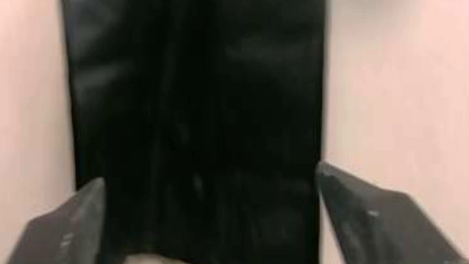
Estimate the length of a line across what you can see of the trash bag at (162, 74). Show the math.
True size ≈ 21.1 cm
Edges: (68, 72), (322, 80)
Apparent size = √((322 - 68)² + (80 - 72)²) = 254 px
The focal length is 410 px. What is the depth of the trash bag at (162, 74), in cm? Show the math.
Depth = focal length · true size / apparent size = 410 · 21.1 / 254 = 34.1 cm
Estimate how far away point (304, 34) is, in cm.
33.5
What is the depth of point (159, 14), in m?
0.380
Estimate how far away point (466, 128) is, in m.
0.395
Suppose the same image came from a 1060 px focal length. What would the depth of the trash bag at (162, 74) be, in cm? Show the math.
Depth = focal length · true size / apparent size = 1060 · 21.1 / 254 = 88.1 cm
